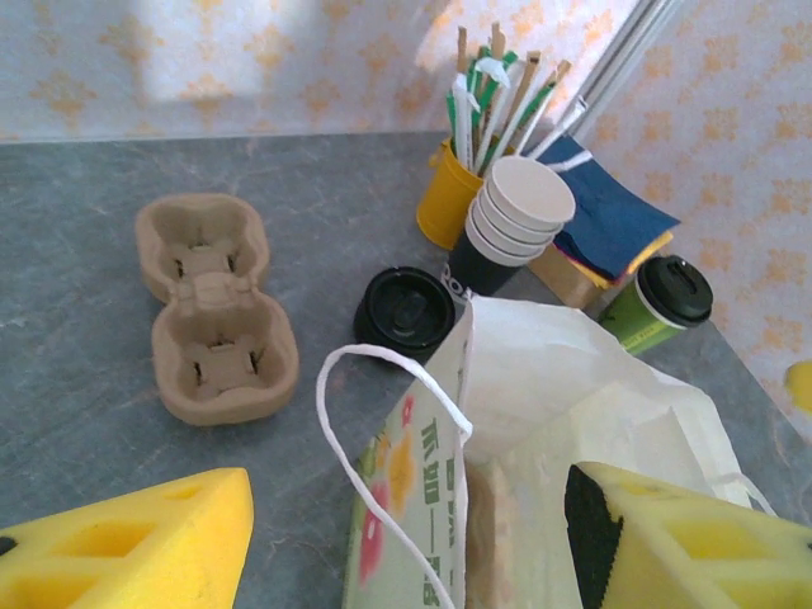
Turning the image 90 degrees counterclockwise, in which half would the paper bag at <558, 393> land, top or bottom?
Answer:
top
Would shifting the gripper to the left, as the camera sees it, shrink its sideways misalignment with the pulp cup carrier?
Answer:
yes
Could a small rightward step, from the camera's view, help line the gripper up with the pulp cup carrier?
Answer:
no
